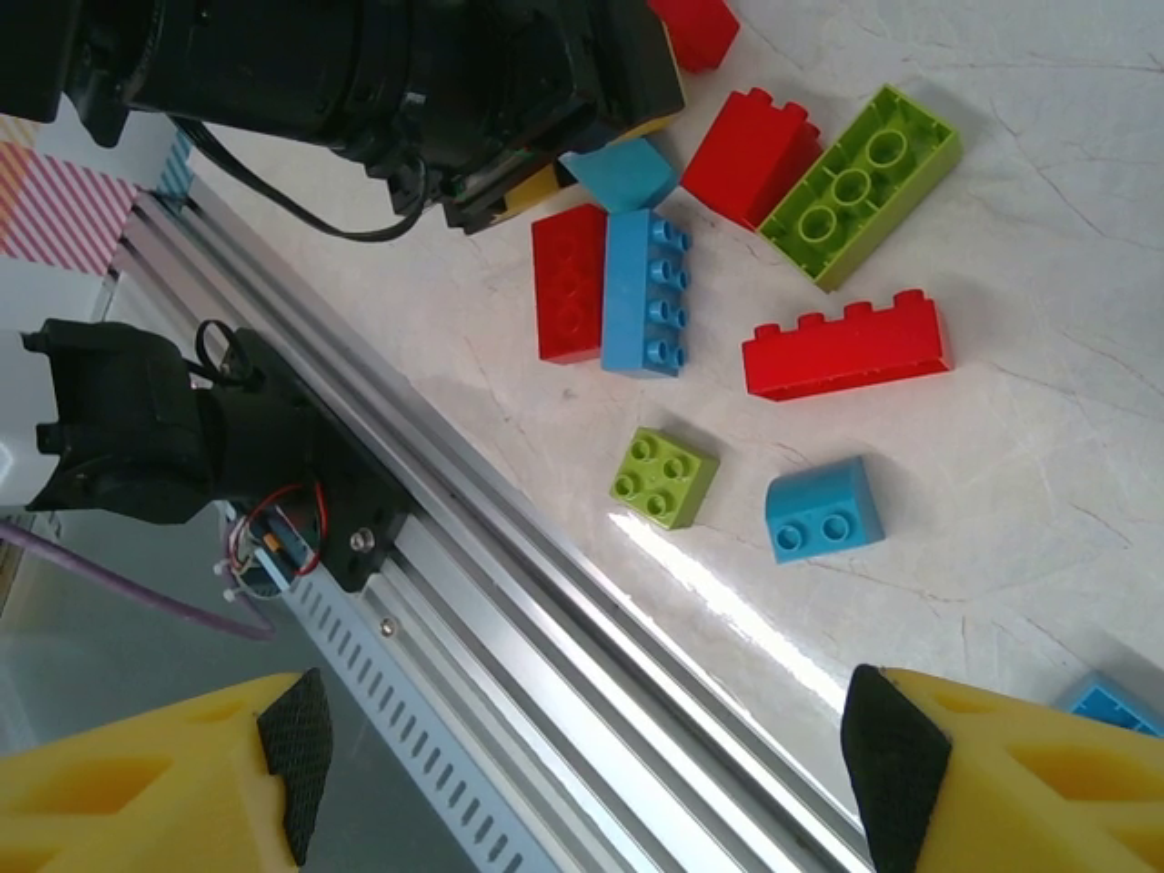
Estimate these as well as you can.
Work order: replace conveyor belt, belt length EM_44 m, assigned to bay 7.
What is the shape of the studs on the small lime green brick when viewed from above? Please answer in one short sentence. The studs are round.
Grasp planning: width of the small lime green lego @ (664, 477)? 3.4 centimetres
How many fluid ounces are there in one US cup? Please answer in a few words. Eight fluid ounces
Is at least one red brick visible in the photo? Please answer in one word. Yes
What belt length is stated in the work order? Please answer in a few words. EM_44 m
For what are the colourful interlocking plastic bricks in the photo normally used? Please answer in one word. Building
